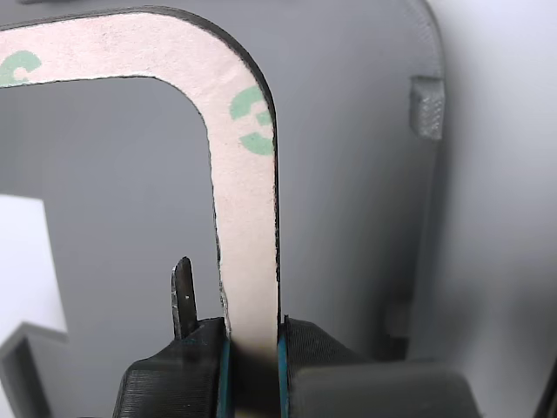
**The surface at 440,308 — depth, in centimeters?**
around 25.4 cm

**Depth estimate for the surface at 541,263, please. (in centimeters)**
around 23.4 cm

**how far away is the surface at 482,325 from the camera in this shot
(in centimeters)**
around 25.4 cm

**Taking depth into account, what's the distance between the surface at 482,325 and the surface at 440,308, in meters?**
around 0.022 m

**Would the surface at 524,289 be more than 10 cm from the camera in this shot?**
yes

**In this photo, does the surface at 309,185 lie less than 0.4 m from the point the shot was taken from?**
yes

